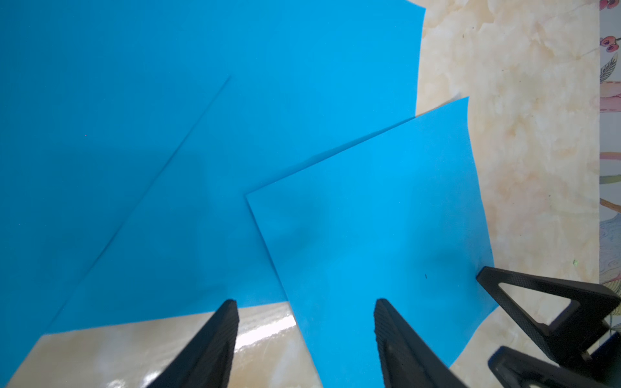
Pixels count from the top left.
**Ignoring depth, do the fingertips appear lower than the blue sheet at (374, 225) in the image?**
yes

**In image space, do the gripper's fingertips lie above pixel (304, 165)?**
no

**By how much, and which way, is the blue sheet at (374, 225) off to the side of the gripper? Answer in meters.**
0.044 to the right

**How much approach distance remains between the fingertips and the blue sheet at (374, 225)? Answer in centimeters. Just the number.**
5.8

